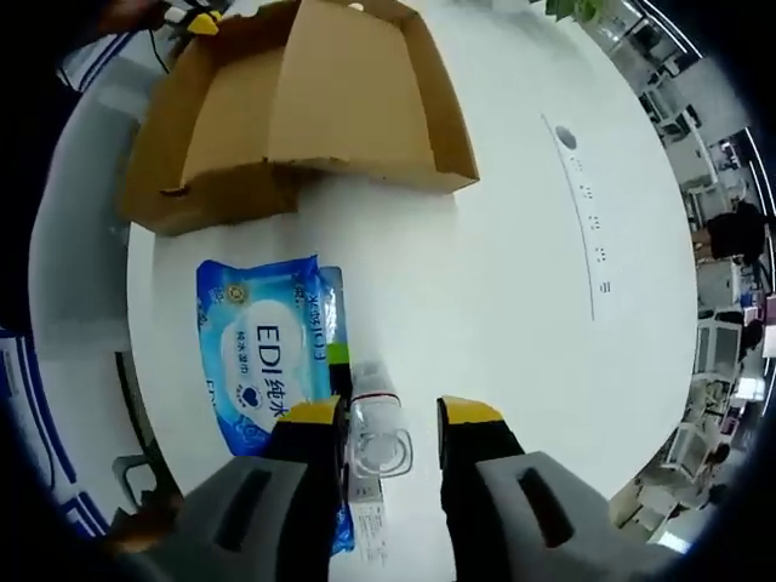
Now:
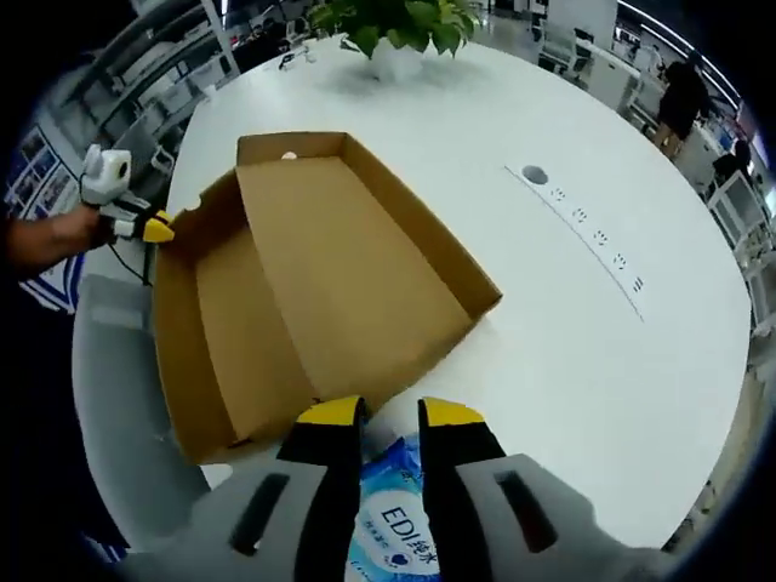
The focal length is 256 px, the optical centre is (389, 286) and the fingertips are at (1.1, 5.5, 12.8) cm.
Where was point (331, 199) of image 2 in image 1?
[373, 48]
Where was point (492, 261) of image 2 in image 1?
[486, 163]
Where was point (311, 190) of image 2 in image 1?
[359, 36]
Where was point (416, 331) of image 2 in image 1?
[384, 151]
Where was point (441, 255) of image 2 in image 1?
[440, 120]
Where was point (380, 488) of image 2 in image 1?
[267, 296]
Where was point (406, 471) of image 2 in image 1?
[302, 286]
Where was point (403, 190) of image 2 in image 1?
[436, 64]
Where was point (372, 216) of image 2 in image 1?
[401, 76]
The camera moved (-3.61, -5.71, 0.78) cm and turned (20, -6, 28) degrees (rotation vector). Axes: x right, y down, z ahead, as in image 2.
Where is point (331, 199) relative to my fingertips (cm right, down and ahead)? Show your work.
Match in image 1: (373, 48)
Lens distortion: too large to triangulate
Depth ≈ 26.7 cm
Right of the camera ≈ -6.4 cm
Down from the camera ≈ -9.7 cm
Offset = (right, down, depth) - fingertips = (-6.4, -9.7, 26.7) - (1.1, 5.5, 12.8) = (-7.5, -15.2, 13.9) cm
Would the fingertips close on that exact spot? no
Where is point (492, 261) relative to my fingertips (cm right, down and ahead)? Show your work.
Match in image 1: (486, 163)
Lens distortion: too large to triangulate
Depth ≈ 25.7 cm
Right of the camera ≈ 11.1 cm
Down from the camera ≈ -2.7 cm
Offset = (right, down, depth) - fingertips = (11.1, -2.7, 25.7) - (1.1, 5.5, 12.8) = (10.0, -8.2, 12.9) cm
Would the fingertips close on that exact spot? no
